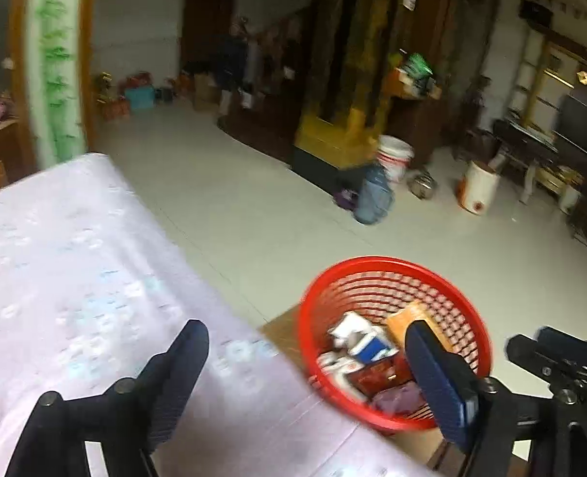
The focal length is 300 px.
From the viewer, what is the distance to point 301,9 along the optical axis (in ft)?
8.461

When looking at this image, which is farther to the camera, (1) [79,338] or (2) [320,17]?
(2) [320,17]

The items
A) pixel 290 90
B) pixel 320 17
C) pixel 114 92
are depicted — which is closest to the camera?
pixel 320 17

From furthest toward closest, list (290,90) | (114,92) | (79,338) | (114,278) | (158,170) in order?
1. (114,92)
2. (290,90)
3. (158,170)
4. (114,278)
5. (79,338)

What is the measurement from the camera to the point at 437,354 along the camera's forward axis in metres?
0.088

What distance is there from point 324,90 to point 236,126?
49.82 inches

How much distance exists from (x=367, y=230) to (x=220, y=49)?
8.009ft

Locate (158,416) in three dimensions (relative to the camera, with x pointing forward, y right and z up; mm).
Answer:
(66, -38, -49)

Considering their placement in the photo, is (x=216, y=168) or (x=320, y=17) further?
(x=216, y=168)

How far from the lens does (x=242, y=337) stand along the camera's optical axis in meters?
0.270

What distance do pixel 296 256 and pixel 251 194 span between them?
647 millimetres

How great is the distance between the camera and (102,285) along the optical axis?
0.299 meters

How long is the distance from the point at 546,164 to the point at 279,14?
14.145 ft

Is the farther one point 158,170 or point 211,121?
point 211,121

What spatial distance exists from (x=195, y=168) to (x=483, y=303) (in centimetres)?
219.8

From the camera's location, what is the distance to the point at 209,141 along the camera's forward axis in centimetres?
265.7

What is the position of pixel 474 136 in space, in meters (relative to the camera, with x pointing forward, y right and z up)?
(3.168, 2.302, 1.334)

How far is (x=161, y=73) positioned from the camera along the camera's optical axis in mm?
3741

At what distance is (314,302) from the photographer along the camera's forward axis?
284mm

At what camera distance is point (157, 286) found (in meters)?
0.302

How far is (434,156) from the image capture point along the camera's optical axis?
3.155 m

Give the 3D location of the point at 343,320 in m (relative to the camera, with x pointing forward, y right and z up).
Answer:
(0.335, 0.057, -0.095)

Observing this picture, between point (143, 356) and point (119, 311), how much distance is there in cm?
6.6
